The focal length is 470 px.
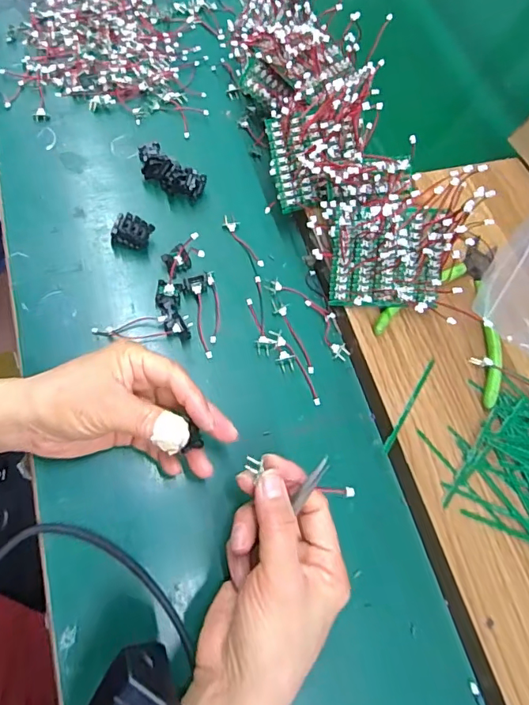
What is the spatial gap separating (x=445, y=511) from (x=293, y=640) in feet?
0.50

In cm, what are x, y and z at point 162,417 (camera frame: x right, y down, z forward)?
(-6.5, 3.3, 30.4)

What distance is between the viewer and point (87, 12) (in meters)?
0.44

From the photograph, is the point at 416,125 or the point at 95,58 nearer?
the point at 95,58

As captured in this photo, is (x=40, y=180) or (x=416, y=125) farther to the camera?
(x=416, y=125)

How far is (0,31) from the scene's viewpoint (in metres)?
0.42

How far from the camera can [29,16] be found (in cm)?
42.7

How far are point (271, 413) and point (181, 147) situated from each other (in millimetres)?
265

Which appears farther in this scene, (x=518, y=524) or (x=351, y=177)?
(x=518, y=524)

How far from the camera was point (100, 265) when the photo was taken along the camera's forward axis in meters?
0.39

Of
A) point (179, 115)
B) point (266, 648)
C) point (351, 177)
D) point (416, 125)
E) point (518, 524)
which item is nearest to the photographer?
point (266, 648)

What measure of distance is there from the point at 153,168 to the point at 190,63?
0.16 m

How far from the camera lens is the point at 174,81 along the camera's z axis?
1.457ft

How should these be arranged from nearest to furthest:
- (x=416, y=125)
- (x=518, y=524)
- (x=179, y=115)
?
(x=518, y=524), (x=179, y=115), (x=416, y=125)

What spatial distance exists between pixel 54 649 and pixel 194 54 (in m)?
0.52

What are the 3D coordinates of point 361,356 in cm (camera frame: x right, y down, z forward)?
(7.8, -0.6, 41.7)

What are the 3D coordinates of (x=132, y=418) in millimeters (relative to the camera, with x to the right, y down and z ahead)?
(-82, 33, 300)

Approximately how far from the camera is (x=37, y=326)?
0.37 metres

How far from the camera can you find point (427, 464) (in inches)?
15.15

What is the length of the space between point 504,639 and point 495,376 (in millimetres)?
167

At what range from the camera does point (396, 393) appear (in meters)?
0.40

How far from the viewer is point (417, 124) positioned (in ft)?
3.06

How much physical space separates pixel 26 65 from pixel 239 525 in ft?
1.51
